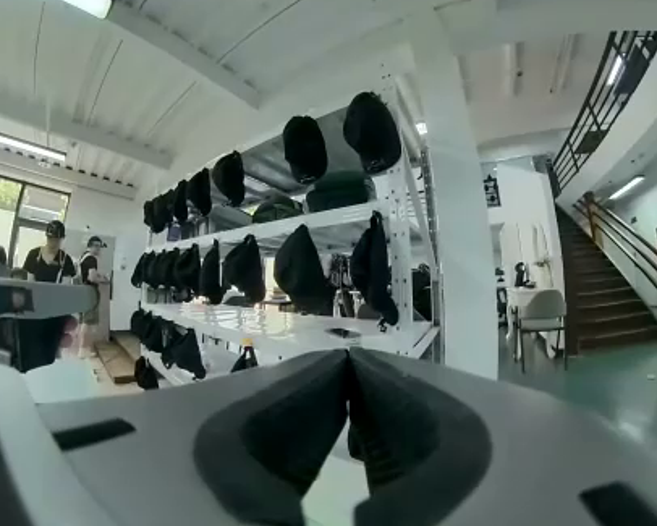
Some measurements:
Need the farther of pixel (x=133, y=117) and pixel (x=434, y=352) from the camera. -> pixel (x=133, y=117)
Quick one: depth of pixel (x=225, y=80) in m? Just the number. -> 1.51
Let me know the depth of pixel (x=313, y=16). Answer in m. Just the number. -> 1.09
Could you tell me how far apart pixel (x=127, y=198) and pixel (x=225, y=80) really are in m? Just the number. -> 3.66
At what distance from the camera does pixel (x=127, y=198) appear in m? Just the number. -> 3.72
